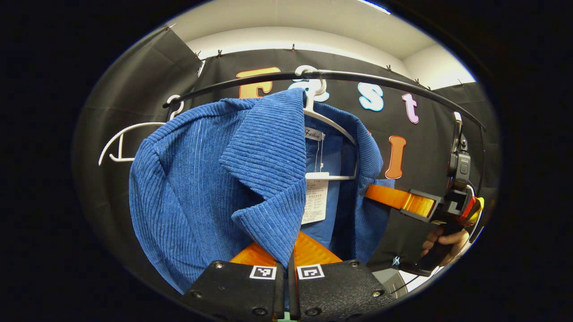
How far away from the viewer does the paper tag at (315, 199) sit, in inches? 8.1in
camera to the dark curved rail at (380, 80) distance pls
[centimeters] 14.5cm
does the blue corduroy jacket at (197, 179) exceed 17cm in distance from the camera no
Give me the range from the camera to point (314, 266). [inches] 2.6in
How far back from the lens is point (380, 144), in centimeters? 66.3cm
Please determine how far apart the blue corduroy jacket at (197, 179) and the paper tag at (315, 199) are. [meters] 0.164m
